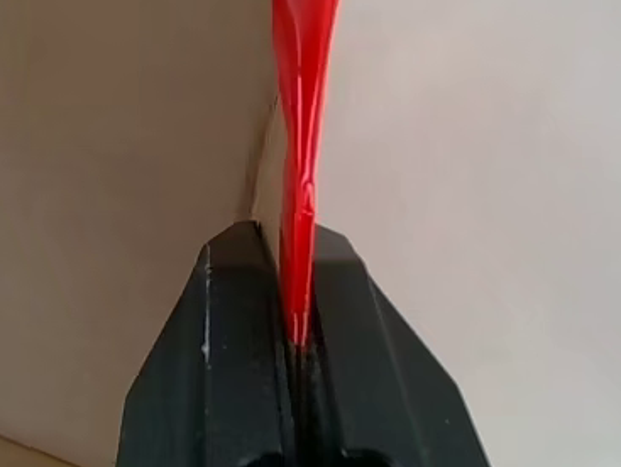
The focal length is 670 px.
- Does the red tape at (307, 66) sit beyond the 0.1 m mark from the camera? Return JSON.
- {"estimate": false}
